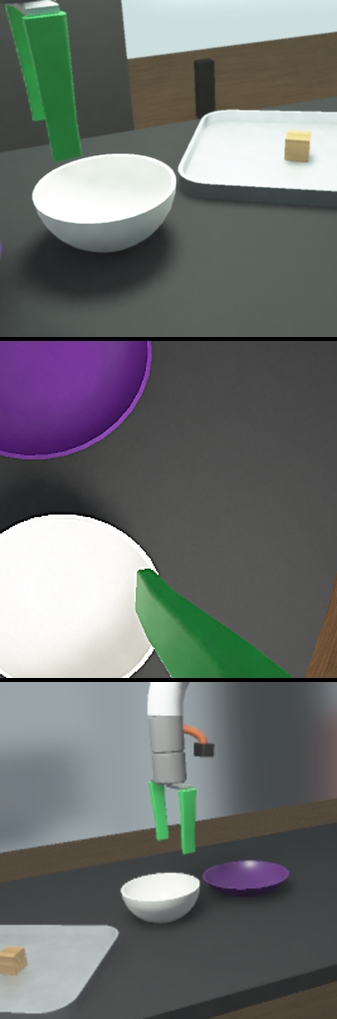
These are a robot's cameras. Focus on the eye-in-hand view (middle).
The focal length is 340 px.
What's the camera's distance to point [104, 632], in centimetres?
Estimated at 27.1cm.

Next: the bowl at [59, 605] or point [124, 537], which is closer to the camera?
Point [124, 537].

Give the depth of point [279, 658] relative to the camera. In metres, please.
Somewhere near 0.336m.

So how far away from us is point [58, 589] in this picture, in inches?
10.5in, roughly.

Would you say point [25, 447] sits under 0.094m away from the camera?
No.

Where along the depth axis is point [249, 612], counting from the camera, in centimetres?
Depth: 31.8cm.

